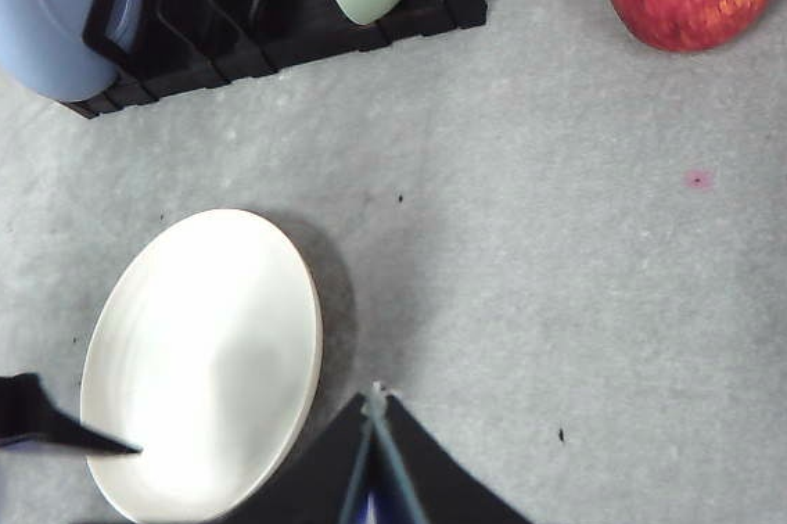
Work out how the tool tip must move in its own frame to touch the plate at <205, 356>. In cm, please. 11.8 cm left / 12.6 cm down / 26.2 cm forward
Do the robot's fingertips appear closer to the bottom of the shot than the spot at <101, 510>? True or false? false
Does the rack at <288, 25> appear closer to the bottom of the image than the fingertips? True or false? false
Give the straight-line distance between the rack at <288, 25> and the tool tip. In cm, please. 40.2 cm
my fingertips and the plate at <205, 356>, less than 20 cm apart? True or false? false
